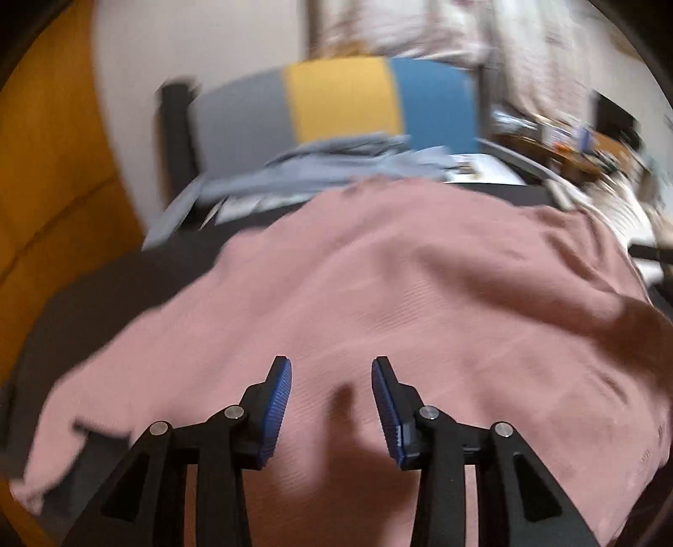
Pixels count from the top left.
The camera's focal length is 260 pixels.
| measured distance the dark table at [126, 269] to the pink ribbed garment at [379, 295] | 0.452 m |
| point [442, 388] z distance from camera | 0.144 m |
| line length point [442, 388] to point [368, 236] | 0.166 m |
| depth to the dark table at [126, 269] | 0.368 m |
